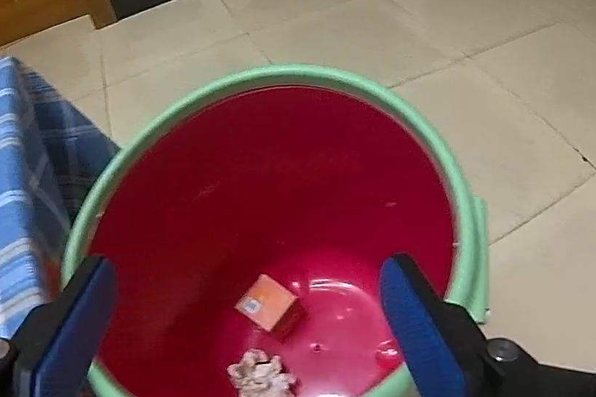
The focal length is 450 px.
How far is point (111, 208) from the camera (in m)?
0.300
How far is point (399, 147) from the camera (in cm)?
27.7
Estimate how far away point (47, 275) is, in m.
0.225
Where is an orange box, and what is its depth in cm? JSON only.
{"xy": [266, 304], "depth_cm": 41.2}
